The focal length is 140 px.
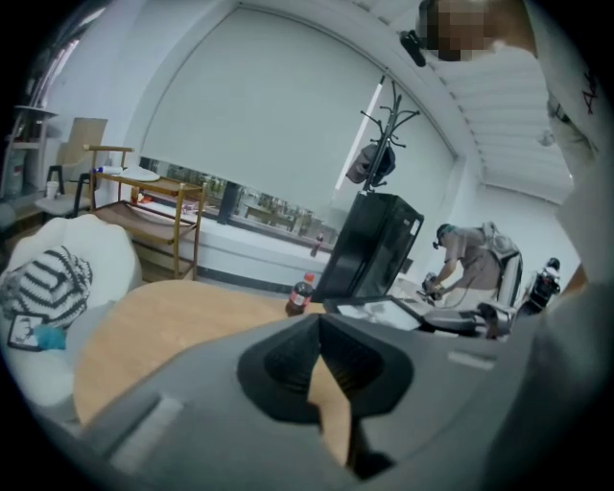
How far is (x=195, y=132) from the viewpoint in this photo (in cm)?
71.3

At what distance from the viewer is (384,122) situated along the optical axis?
1064 mm

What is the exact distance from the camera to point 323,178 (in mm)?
1125

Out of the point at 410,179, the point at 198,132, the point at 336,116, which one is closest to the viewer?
the point at 198,132

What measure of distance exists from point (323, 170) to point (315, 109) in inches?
19.68

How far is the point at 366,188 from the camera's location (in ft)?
2.45

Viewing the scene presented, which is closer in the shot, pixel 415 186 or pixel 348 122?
pixel 348 122

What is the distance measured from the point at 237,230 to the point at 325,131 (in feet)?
3.47

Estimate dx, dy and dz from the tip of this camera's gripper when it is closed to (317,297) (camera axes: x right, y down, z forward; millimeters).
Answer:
(35, 314, 795)

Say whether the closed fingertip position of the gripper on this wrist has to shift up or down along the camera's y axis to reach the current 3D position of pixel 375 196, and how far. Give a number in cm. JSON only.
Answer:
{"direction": "up", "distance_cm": 34.6}

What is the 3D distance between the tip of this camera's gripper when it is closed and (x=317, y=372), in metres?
0.29

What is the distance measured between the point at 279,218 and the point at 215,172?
62.8 cm

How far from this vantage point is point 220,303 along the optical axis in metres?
0.34

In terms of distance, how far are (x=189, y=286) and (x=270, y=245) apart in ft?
2.47

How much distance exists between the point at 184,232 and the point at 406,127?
2.09 metres

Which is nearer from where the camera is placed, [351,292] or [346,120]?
[351,292]

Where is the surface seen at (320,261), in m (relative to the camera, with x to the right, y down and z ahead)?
(0.087, 0.166, 1.203)

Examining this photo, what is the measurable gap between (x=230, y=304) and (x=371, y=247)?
0.76m

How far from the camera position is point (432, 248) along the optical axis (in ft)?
5.86

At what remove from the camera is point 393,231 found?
79.7 centimetres

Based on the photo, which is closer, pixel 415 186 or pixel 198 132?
pixel 198 132

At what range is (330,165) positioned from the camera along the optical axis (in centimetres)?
109.9

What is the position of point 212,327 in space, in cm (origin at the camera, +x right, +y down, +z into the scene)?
(-22.8, 20.0, 26.9)

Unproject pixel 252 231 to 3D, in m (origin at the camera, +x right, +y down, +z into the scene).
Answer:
(-0.491, -0.086, 1.179)

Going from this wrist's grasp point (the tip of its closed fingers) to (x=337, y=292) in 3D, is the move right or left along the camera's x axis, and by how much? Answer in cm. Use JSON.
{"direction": "right", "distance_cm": 16.7}

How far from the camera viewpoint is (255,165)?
94.0 cm

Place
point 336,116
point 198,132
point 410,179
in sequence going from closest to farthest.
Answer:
1. point 198,132
2. point 336,116
3. point 410,179
